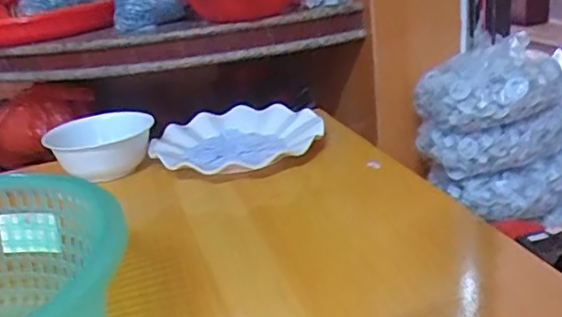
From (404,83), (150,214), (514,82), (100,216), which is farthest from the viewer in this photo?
(404,83)

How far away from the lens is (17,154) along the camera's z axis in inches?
45.35

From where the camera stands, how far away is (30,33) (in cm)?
98.9

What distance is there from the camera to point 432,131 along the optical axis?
3.119 feet

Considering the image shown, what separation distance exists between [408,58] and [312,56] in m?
0.204

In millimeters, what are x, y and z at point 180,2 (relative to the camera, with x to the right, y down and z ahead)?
(-169, -263, 984)

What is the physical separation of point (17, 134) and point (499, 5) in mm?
941

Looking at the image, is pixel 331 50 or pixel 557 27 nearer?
pixel 331 50

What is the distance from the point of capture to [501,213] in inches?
37.15

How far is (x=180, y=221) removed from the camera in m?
0.571

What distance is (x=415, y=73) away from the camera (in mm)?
1152

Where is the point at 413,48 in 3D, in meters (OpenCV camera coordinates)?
(0.253, -0.209, 1.109)

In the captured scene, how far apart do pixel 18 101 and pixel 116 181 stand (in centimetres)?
74.2

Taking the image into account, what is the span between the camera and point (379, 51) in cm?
104.9

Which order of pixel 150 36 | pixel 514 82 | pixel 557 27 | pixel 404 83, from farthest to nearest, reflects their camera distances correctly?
1. pixel 557 27
2. pixel 404 83
3. pixel 150 36
4. pixel 514 82

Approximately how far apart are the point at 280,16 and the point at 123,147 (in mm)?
457

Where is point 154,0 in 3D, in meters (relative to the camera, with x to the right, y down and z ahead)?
(-0.214, -0.268, 0.989)

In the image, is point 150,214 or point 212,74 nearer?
point 150,214

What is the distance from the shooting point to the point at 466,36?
1.042 metres

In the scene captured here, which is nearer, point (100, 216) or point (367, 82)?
point (100, 216)

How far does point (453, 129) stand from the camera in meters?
0.916

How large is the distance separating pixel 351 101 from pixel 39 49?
1.963 feet

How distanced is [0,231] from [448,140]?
0.706 meters
